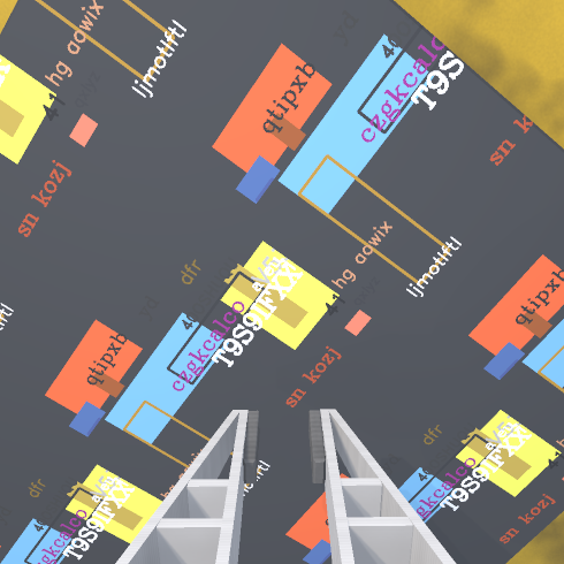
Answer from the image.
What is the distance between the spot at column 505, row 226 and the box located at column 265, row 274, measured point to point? approx. 5.8 centimetres
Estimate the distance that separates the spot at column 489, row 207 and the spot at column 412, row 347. approx. 3.9 centimetres
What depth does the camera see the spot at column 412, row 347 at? approx. 13.4 centimetres
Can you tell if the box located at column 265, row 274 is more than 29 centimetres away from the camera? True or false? false
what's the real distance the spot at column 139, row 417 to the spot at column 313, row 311 approx. 5.5 centimetres
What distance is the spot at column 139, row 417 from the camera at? approx. 14.0 centimetres
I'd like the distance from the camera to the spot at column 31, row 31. approx. 11.1 centimetres
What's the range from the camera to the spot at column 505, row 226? approx. 12.5 centimetres
